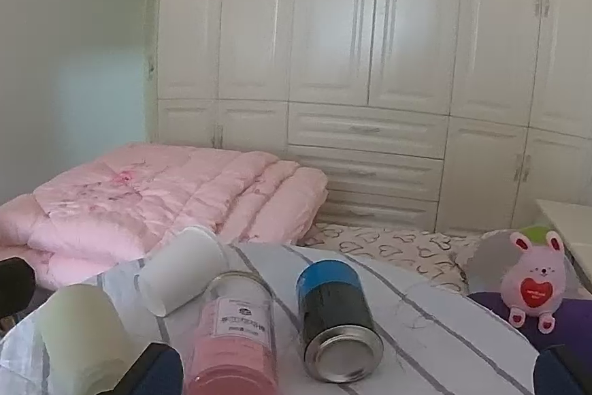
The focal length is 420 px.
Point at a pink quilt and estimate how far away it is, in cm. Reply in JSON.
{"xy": [112, 209], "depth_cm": 104.1}
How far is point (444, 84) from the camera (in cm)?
194.0
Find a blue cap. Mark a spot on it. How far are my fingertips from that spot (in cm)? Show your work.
Where the fingertips would meet: at (359, 345), depth ≈ 12.9 cm
Blue cap: at (324, 271), depth ≈ 40.3 cm
Forward = object depth - fingertip depth = 40.3 - 12.9 = 27.4 cm
Right of the fingertips ≈ -3.2 cm
Down from the fingertips ≈ 0.4 cm
Distance = √(forward² + right² + down²) = √(27.4² + (-3.2)² + 0.4²) = 27.6 cm
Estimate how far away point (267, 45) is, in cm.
197.6
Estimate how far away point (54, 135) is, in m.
2.312
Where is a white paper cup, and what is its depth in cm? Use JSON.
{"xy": [180, 271], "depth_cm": 41.3}
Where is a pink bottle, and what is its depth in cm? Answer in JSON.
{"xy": [229, 372], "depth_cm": 27.1}
